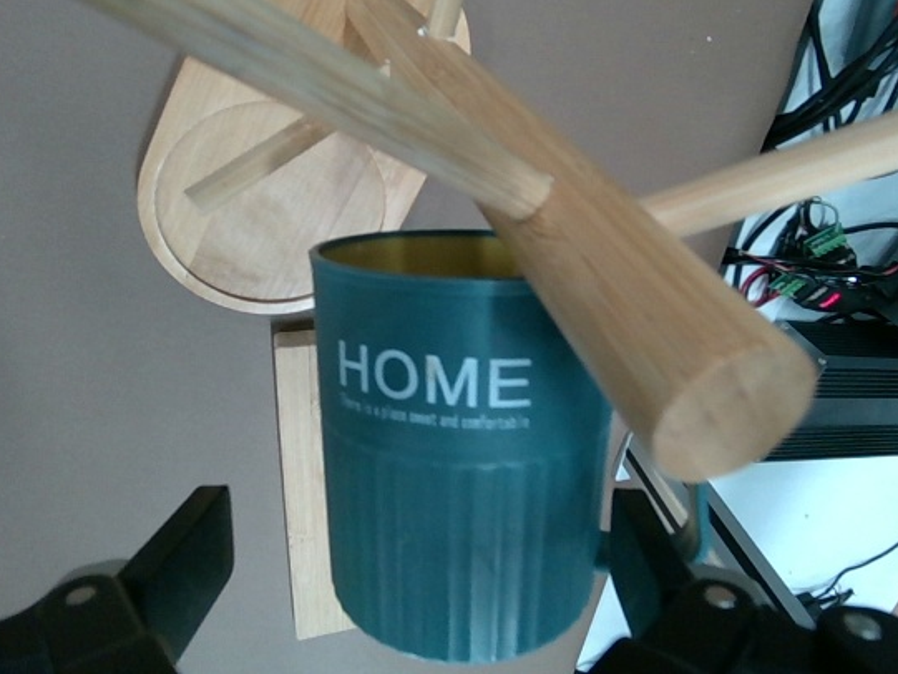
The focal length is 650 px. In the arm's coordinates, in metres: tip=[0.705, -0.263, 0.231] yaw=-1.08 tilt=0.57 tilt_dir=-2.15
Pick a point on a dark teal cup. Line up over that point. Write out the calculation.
Dark teal cup: at (460, 517)
Spot straight below the gripper: (421, 526)
Offset right in the picture ≈ 0.006 m
Offset up in the picture ≈ 0.022 m
Picture right, in the arm's axes = (cos(yaw), sin(yaw)) = (cos(-1.08), sin(-1.08)) = (0.471, -0.882)
Picture up, in the arm's axes = (-sin(yaw), cos(yaw)) = (0.882, 0.471)
Move = offset right × picture right + offset up × picture up = 0.006 × (0.471, -0.882) + 0.022 × (0.882, 0.471) = (0.022, 0.005) m
Target = tip + move = (0.705, -0.263) + (0.022, 0.005) = (0.727, -0.258) m
Distance to move = √(0.022² + 0.005²) = 0.023 m
Lined up before moving (within 0.02 m)? 0.023 ≥ 0.02, so no
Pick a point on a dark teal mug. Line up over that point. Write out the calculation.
Dark teal mug: at (460, 440)
Spot straight below the gripper: (421, 526)
Offset right in the picture ≈ 0.007 m
Offset up in the picture ≈ 0.039 m
Picture right, in the arm's axes = (cos(yaw), sin(yaw)) = (cos(-1.08), sin(-1.08)) = (0.471, -0.882)
Picture up, in the arm's axes = (-sin(yaw), cos(yaw)) = (0.882, 0.471)
Move = offset right × picture right + offset up × picture up = 0.007 × (0.471, -0.882) + 0.039 × (0.882, 0.471) = (0.038, 0.012) m
Target = tip + move = (0.705, -0.263) + (0.038, 0.012) = (0.743, -0.251) m
Distance to move = √(0.038² + 0.012²) = 0.040 m
Lined up before moving (within 0.02 m)? 0.040 ≥ 0.02, so no
